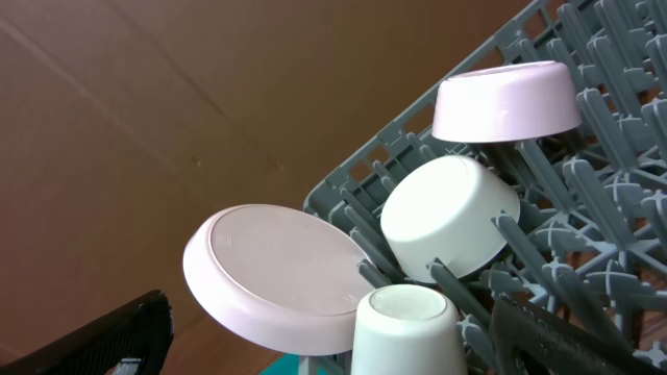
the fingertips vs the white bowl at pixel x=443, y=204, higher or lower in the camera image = Lower
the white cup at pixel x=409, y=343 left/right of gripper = Right
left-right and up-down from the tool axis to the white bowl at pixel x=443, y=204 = Right 84 millimeters, down 48 millimeters
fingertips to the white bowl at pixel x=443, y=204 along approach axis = 156 millimeters
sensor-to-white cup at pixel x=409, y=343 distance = 169 millimeters
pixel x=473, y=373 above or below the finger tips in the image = Below
